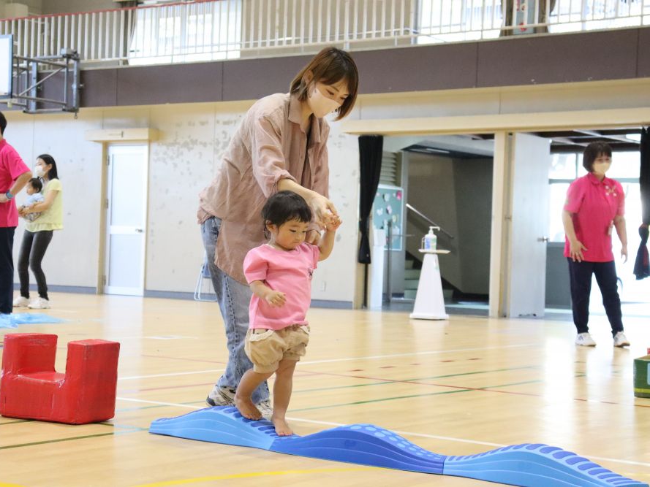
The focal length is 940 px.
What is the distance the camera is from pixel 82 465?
2.48m

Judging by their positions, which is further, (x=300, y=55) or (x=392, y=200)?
(x=392, y=200)

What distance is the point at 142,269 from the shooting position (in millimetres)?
13789

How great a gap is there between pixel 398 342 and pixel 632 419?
3.53 meters

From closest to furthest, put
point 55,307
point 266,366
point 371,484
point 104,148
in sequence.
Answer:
1. point 371,484
2. point 266,366
3. point 55,307
4. point 104,148

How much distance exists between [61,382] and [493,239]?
28.7ft

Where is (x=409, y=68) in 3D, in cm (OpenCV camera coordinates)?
(102, -212, 1134)

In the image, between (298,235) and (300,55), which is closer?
(298,235)

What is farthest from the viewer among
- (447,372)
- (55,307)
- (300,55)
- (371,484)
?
(300,55)

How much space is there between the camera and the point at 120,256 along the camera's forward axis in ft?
46.2

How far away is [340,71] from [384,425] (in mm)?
1268

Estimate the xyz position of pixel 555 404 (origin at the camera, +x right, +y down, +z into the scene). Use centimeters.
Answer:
(99, 69, 405)

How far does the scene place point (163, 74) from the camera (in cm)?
1314

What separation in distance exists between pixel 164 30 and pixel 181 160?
195cm

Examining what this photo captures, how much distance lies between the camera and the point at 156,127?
13.8 metres

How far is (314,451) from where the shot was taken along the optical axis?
2.72 m

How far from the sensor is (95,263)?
14108 mm

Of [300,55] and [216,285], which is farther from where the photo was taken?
[300,55]

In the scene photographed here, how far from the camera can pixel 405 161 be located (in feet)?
48.8

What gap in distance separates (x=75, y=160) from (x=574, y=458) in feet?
42.1

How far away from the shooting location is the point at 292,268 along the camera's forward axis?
2931mm

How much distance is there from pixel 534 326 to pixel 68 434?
7.46 m

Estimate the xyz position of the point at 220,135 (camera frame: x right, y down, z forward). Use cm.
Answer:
(-147, -152, 1315)
